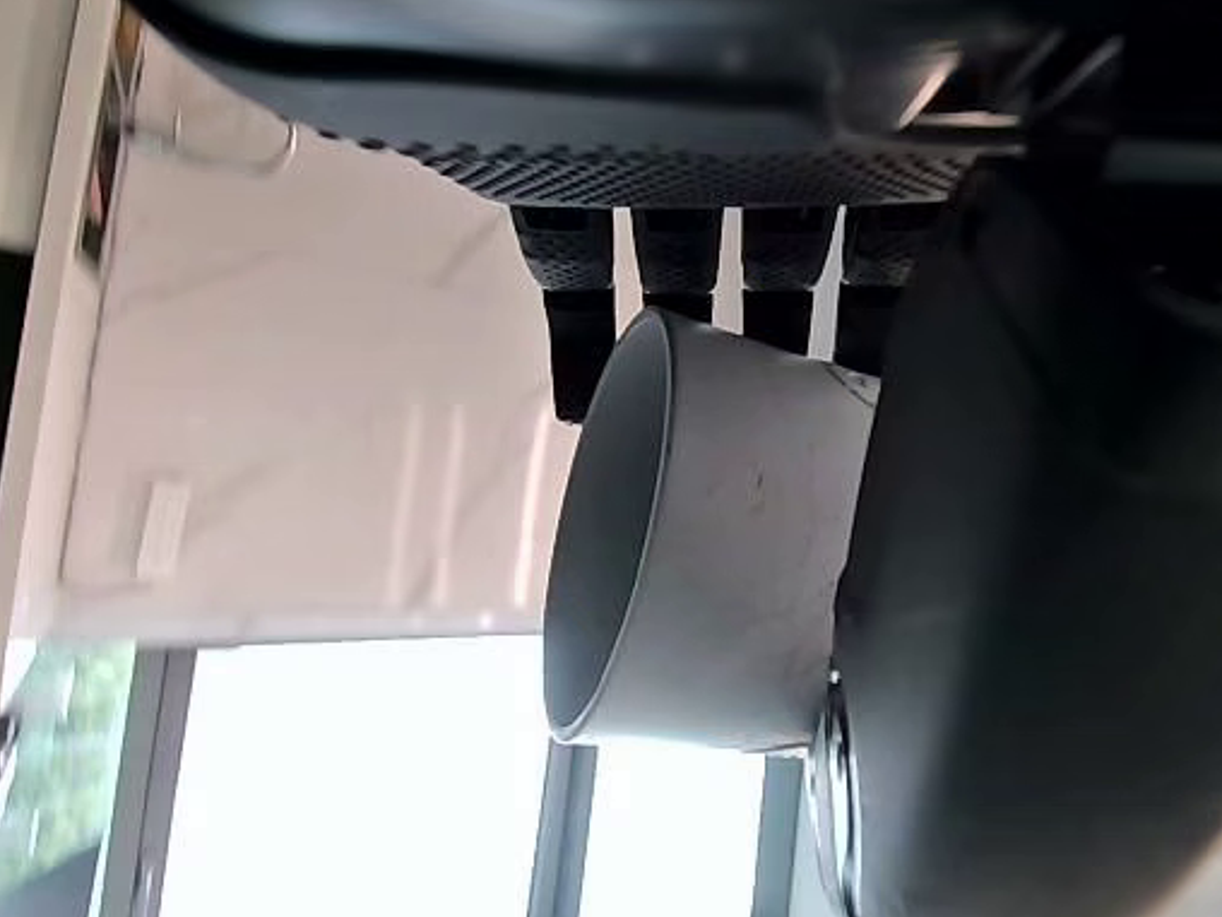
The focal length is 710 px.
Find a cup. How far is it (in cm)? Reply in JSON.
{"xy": [706, 533], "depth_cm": 10.4}
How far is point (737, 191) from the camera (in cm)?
8.1
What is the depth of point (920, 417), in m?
0.06
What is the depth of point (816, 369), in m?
0.12
